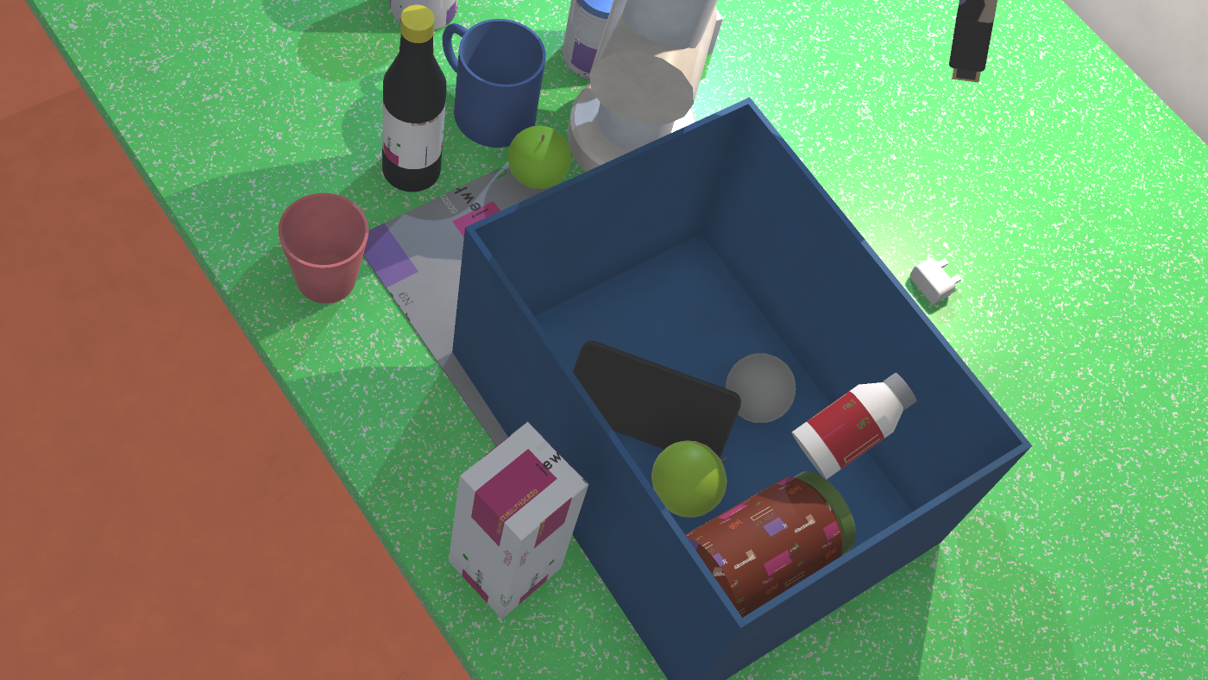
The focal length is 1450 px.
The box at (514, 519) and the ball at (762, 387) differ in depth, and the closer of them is the box.
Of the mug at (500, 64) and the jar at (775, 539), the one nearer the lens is the jar.
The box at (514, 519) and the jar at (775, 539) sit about 0.22 m from each other.
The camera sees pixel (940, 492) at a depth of 1.33 m.
